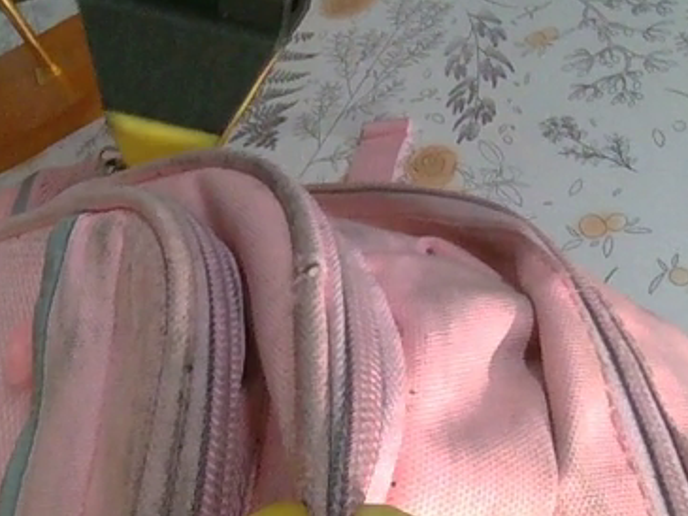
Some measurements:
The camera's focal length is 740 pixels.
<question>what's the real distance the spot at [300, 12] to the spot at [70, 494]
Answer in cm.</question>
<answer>14.3 centimeters</answer>
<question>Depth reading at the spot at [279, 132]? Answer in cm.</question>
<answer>42.1 centimeters</answer>
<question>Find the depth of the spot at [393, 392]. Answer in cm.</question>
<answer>9.6 centimeters</answer>
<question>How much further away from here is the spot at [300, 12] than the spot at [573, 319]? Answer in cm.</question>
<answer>8.1 centimeters</answer>
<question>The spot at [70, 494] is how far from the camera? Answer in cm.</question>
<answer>11.4 centimeters</answer>
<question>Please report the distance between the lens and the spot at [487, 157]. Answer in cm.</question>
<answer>36.2 centimeters</answer>
